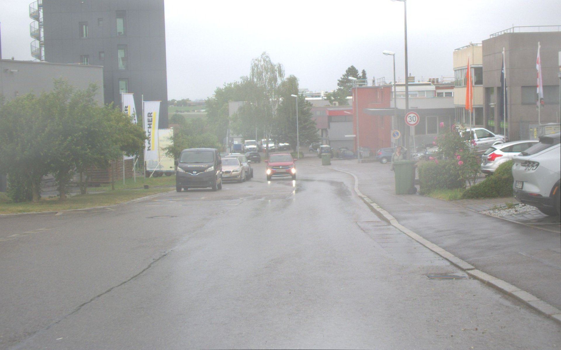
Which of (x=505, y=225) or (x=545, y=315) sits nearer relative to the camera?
(x=545, y=315)

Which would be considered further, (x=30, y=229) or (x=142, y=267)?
(x=30, y=229)

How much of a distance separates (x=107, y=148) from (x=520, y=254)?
2025 cm

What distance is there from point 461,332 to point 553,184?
893 cm

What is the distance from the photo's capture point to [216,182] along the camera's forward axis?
4154 centimetres

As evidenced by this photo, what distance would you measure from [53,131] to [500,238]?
1829cm

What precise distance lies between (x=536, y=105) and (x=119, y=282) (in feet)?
189

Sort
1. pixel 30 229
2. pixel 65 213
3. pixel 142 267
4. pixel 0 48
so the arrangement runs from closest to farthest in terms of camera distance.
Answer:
pixel 142 267, pixel 30 229, pixel 65 213, pixel 0 48

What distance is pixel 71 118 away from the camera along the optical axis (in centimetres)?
3092

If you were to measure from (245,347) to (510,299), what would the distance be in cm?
326

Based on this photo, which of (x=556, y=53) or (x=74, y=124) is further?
(x=556, y=53)

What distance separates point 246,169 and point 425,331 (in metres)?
47.6

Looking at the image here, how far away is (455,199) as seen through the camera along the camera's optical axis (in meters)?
26.1

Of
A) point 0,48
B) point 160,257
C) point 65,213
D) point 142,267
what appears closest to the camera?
point 142,267

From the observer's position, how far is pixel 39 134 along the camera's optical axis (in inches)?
1197

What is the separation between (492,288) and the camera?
10.9m

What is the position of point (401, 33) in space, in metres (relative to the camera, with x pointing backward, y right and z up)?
(-41.14, 5.05, 5.63)

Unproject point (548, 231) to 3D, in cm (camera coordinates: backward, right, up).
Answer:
(-1559, 420, -92)

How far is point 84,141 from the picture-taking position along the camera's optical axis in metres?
30.7

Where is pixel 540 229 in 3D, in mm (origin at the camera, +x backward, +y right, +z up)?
(-16160, 4232, -927)

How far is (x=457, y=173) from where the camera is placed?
30187 millimetres

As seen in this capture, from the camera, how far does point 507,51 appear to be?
230 feet

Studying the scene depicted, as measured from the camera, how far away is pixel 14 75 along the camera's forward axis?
56.7 metres
